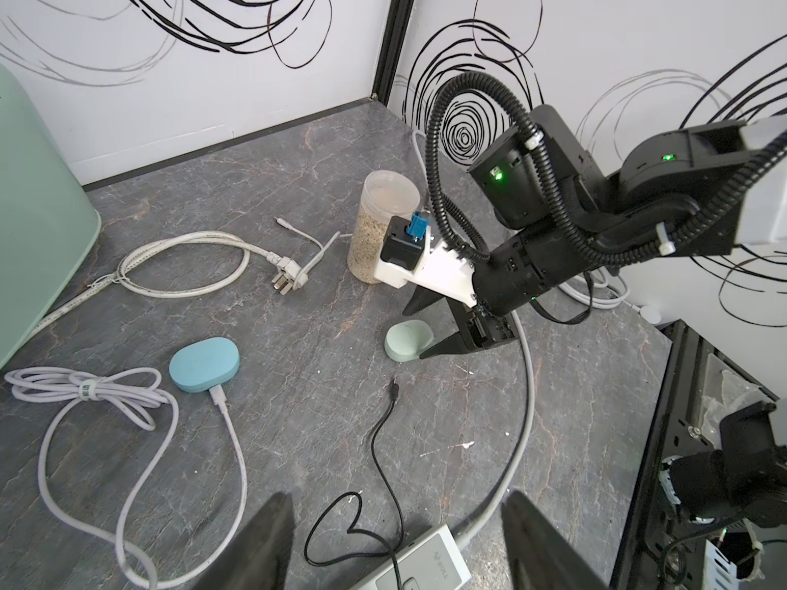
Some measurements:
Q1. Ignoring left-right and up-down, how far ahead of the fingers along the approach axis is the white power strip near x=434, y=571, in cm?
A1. 9.9 cm.

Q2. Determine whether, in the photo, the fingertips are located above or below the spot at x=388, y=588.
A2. Above.

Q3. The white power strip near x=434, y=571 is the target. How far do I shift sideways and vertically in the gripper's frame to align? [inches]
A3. Right 1.3 in; down 8.8 in.

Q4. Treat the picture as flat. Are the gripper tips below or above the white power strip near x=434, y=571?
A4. Above.

